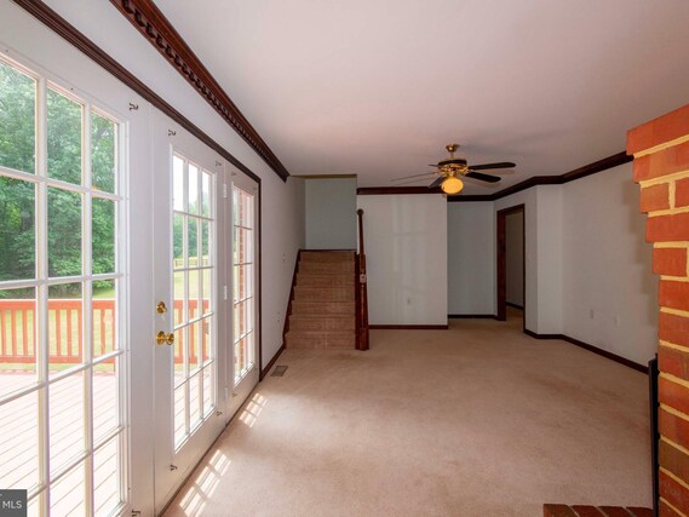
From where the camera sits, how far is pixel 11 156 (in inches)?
39.5

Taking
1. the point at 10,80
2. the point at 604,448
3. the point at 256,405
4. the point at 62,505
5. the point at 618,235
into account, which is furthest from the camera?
the point at 618,235

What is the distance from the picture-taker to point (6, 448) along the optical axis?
40.4 inches

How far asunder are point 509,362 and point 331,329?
2276 mm

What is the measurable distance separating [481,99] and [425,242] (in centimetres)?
372

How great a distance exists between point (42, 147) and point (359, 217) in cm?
509

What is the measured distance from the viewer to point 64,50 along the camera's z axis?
118cm

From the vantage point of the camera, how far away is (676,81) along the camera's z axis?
2.51 metres

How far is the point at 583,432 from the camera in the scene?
8.98 feet

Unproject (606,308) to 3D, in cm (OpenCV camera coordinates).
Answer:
(325, 62, 473)

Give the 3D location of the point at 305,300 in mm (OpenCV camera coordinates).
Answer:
(-597, 641, 5547)

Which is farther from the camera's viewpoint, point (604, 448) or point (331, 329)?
point (331, 329)

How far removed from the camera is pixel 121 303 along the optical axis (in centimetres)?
149

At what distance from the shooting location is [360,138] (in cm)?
363

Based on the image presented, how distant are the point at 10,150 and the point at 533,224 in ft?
20.3

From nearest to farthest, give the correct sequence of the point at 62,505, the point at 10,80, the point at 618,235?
1. the point at 10,80
2. the point at 62,505
3. the point at 618,235

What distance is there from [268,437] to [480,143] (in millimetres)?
3379

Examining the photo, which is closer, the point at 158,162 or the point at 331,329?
the point at 158,162

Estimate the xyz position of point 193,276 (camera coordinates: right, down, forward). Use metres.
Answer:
(-0.92, 0.11, 2.19)

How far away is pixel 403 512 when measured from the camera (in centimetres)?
186

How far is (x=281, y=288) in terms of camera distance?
4.97 metres

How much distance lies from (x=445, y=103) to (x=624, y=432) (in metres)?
2.74

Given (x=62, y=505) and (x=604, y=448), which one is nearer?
(x=62, y=505)
